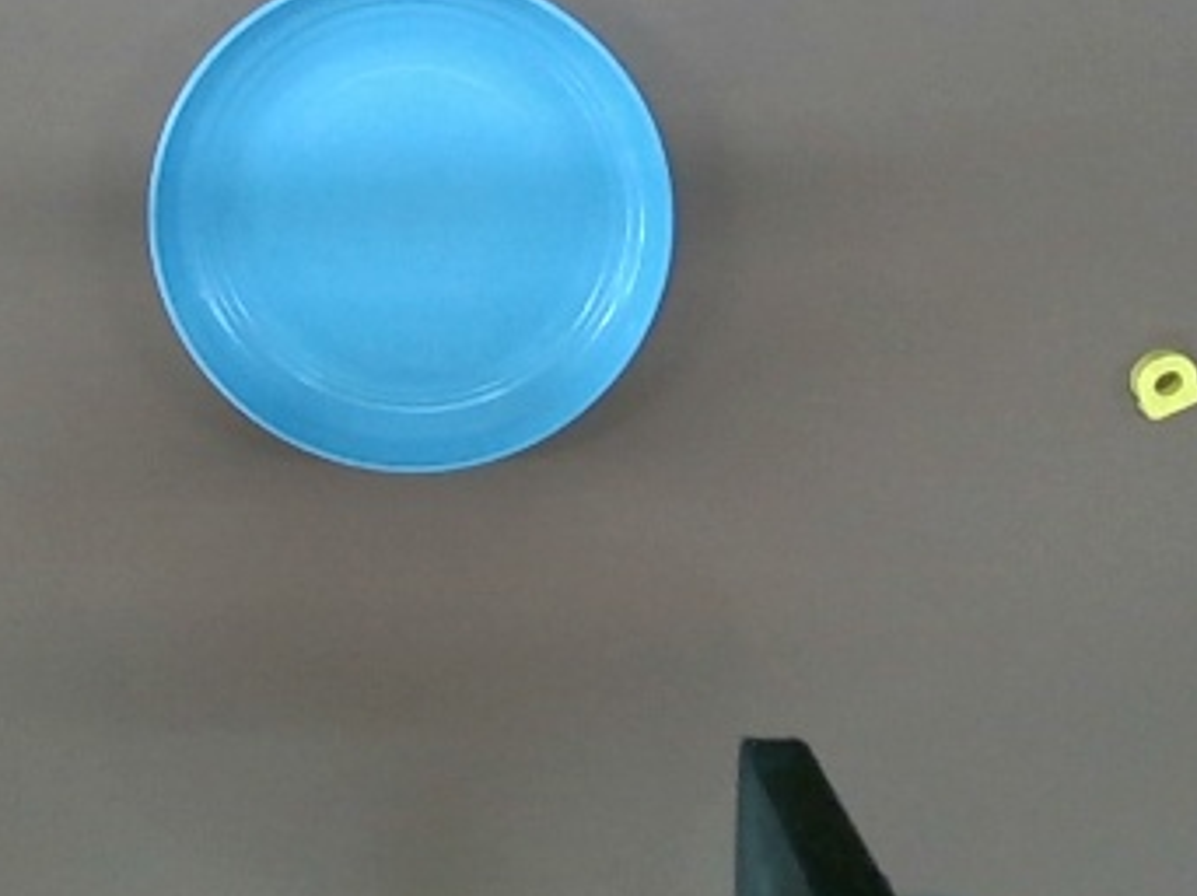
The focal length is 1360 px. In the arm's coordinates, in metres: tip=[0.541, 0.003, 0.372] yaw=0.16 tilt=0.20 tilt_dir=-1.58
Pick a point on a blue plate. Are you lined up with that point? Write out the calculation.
Blue plate: at (411, 190)
Spot straight below the gripper: (431, 144)
Gap right in the image: about -0.008 m
Gap up in the image: about -0.017 m
Image right, in the arm's axes = (cos(yaw), sin(yaw)) = (cos(0.16), sin(0.16)) = (0.987, 0.159)
Image up, in the arm's axes = (-sin(yaw), cos(yaw)) = (-0.159, 0.987)
Move = gap right * image right + gap up * image up = -0.008 * (0.987, 0.159) + (-0.017) * (-0.159, 0.987) = (-0.005, -0.018) m
New position = tip + move = (0.541, 0.003) + (-0.005, -0.018) = (0.536, -0.015) m
Distance to move = sqrt((-0.005)^2 + (-0.018)^2) = 0.019 m
Lined up (within 0.02 m)? 0.019 < 0.02, so yes
